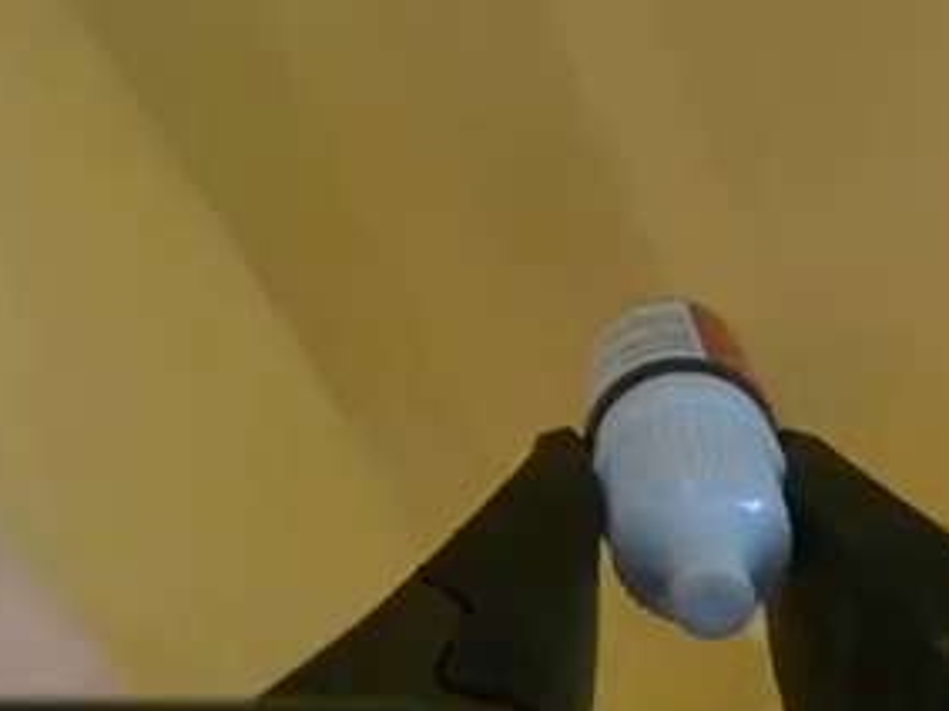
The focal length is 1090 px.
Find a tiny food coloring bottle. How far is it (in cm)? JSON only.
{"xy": [689, 454], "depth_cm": 9.1}
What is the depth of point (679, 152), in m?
0.146
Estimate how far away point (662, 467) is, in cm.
9.0
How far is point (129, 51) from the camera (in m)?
0.132
